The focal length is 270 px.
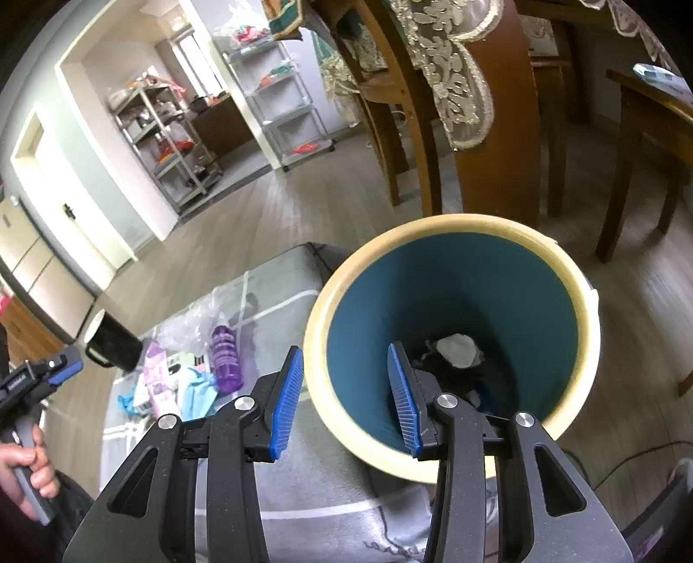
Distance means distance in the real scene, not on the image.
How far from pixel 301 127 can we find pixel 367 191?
35.52 inches

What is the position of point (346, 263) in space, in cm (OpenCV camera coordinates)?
(-0.1, -2.5, 28.8)

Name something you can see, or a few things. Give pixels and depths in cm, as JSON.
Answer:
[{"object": "bin", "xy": [455, 347], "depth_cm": 35.0}]

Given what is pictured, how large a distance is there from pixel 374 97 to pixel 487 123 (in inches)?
12.90

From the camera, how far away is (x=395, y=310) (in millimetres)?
341

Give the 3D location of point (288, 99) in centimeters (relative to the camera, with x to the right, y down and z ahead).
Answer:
(-35.9, -113.9, 131.3)

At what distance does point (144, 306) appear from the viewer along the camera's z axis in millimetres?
1122

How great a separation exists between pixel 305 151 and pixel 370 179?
0.682 meters

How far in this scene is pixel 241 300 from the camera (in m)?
0.375

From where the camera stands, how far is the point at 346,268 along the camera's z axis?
11.12 inches

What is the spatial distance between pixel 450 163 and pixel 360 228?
18.04 inches

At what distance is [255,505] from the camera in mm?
45

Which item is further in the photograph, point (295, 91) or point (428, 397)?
point (295, 91)

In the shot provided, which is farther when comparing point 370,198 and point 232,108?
point 232,108

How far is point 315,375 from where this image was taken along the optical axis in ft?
0.685

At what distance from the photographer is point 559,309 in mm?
187

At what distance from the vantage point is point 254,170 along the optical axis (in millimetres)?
1845

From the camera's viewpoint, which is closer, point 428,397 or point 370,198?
point 428,397
